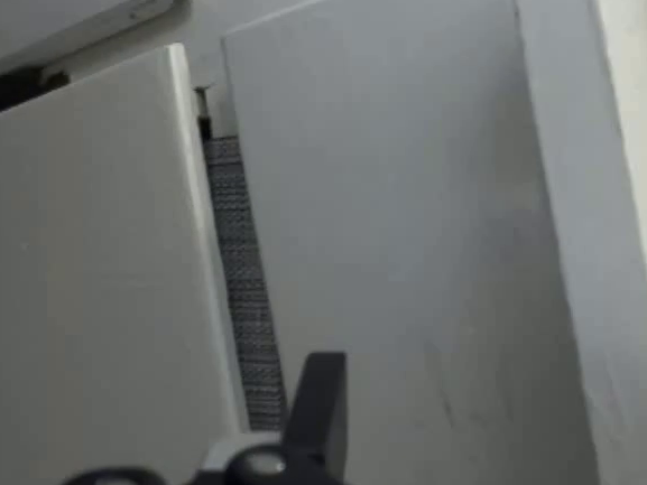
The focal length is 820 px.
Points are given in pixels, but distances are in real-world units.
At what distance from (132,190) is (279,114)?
69mm

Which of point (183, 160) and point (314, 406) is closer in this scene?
point (314, 406)

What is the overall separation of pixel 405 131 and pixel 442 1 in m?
0.04

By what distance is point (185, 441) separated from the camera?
1.032 feet

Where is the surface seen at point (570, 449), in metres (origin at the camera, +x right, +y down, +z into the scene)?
(0.075, 0.064, 0.242)

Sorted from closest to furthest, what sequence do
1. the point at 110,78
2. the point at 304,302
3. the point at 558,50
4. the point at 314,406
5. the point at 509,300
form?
the point at 314,406, the point at 558,50, the point at 509,300, the point at 304,302, the point at 110,78

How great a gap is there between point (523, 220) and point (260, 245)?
0.10 meters

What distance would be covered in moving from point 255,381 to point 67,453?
9.4 centimetres

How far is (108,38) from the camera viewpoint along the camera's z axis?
35.4cm

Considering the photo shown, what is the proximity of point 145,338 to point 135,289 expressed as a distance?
0.064 feet

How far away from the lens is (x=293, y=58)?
0.29 m

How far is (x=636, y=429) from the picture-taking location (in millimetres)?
163

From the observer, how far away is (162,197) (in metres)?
0.32

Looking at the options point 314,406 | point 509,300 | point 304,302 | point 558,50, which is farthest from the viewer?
point 304,302

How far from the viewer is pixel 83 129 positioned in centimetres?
34.0

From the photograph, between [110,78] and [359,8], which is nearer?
[359,8]

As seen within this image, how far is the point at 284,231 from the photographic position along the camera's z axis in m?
0.30

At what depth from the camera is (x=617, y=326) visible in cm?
16.6

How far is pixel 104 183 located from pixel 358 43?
119 mm

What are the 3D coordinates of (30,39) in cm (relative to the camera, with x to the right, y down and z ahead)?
(-11.9, -8.3, 36.1)

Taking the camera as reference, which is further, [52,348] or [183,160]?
[52,348]

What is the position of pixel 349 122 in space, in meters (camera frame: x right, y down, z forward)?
(0.009, -0.040, 0.282)

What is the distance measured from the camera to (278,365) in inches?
12.28
